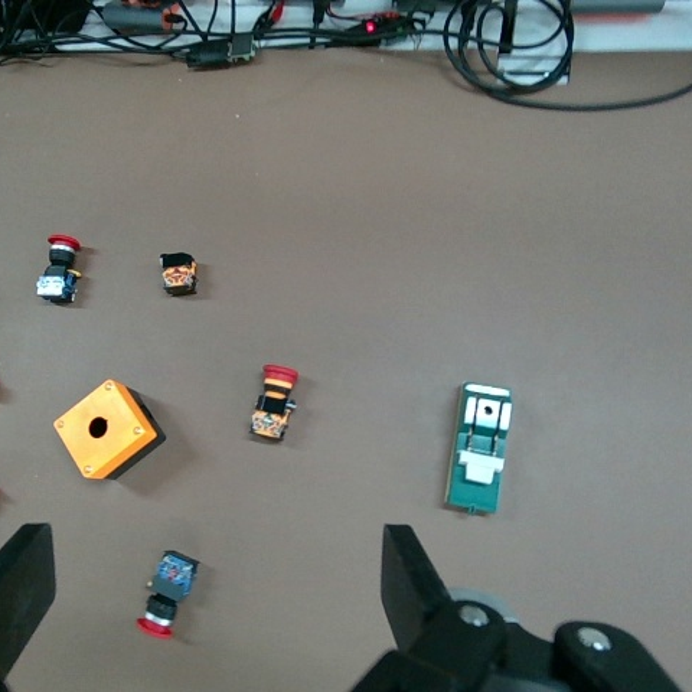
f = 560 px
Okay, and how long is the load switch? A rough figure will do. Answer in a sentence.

The longest side of the load switch is approximately 12 cm.

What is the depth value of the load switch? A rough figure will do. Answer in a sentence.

The load switch has a depth from the camera of 52 cm.

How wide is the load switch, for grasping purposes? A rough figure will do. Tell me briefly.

The load switch is roughly 5 cm across.

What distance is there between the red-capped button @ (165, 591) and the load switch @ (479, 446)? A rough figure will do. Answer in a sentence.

Measured point to point, the red-capped button and the load switch are 34 cm apart.

